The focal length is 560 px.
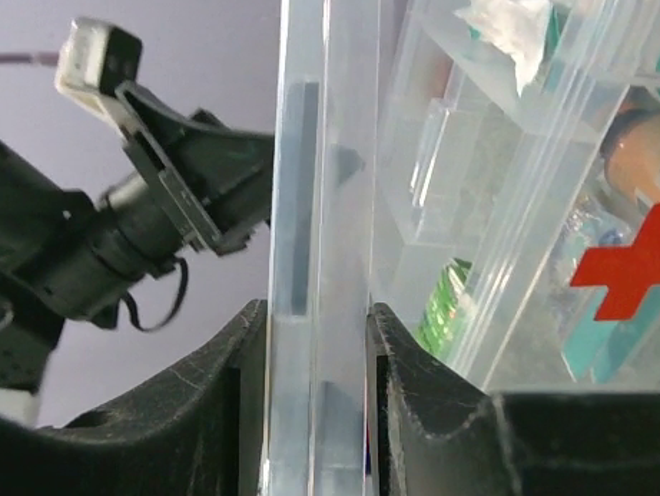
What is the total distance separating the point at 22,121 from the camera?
2.208 feet

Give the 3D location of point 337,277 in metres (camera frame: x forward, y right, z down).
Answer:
(0.132, 0.002, 0.007)

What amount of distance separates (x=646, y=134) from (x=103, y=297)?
312mm

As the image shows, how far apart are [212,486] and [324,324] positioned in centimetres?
5.8

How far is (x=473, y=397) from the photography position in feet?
0.267

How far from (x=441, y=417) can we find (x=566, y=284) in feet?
0.681

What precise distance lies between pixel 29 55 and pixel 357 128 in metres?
0.658

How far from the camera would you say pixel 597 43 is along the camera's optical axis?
0.147 m

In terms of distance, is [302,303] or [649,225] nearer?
[302,303]

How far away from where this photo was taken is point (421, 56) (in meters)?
0.284

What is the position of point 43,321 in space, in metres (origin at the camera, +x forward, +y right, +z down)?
(0.359, -0.181, 0.047)

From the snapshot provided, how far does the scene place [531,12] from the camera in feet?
0.600

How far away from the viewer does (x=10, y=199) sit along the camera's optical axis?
323 millimetres

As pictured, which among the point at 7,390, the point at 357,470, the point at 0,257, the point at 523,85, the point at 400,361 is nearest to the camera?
the point at 400,361

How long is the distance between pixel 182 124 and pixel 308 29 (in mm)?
188

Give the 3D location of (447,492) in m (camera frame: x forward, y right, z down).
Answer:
(0.045, 0.009, 0.020)

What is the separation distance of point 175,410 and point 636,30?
14.4cm

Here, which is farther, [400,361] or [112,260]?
[112,260]

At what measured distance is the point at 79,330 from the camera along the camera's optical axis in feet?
2.503

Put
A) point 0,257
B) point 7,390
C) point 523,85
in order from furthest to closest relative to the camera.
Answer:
point 7,390, point 0,257, point 523,85

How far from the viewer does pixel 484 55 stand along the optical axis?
0.210m

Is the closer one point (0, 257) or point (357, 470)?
point (357, 470)

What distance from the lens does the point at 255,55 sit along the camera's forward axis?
0.697 m
